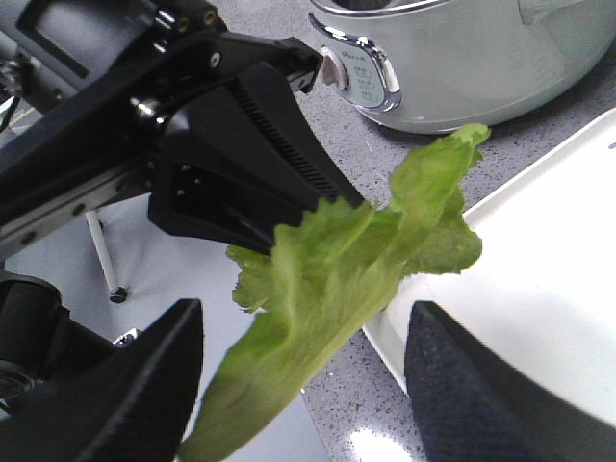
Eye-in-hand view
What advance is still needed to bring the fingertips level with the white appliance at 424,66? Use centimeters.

25.3 cm

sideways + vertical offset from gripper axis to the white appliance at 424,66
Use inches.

Right 3.4 in; up 1.9 in

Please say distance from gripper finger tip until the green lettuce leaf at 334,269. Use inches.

0.7 in

